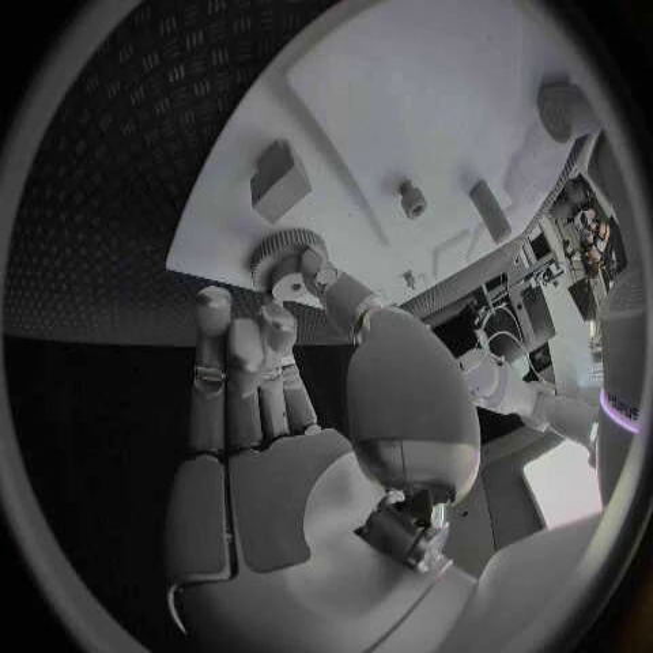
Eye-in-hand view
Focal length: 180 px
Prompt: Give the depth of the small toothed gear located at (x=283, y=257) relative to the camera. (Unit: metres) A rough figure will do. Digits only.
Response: 0.12

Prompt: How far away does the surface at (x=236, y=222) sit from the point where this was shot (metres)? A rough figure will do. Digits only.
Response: 0.09

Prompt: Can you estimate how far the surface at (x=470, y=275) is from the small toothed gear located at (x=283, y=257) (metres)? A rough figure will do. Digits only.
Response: 0.49

